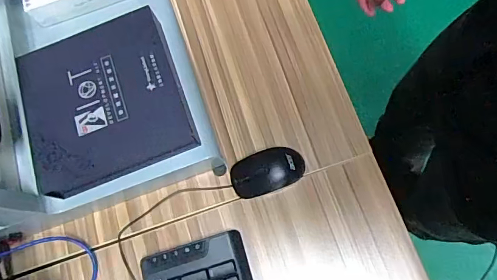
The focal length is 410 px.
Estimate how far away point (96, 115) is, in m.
0.518
